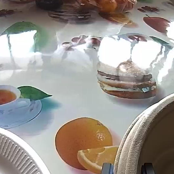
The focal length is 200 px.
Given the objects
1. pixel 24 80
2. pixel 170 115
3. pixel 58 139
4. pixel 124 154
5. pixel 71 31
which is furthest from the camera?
pixel 71 31

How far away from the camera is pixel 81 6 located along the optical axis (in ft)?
1.405

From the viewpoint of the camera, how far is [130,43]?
1.189ft

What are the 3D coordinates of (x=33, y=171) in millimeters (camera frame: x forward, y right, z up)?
(150, -47, -68)

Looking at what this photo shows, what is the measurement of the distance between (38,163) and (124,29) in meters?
0.328

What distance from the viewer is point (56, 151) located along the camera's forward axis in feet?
0.645

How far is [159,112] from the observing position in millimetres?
112

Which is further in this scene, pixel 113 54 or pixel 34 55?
pixel 113 54

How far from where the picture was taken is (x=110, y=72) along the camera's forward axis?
11.55 inches

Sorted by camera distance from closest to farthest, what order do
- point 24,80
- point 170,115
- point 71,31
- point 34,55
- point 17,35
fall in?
point 170,115 < point 24,80 < point 34,55 < point 17,35 < point 71,31

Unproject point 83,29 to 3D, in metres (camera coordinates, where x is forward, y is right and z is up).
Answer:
(0.366, -0.011, 0.110)

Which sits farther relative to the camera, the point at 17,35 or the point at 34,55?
the point at 17,35

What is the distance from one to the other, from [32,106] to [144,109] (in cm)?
14.5

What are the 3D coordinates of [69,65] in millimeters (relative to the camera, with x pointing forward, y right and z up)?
(289, -27, 32)

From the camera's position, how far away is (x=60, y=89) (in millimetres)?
256

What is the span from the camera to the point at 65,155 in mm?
195

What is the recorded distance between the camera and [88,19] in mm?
399

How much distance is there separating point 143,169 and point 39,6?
1.323 ft

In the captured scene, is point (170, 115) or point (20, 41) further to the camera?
point (20, 41)

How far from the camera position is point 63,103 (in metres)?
0.241

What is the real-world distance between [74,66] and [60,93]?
0.186ft

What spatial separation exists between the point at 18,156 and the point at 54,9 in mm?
344

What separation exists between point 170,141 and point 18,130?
158 mm
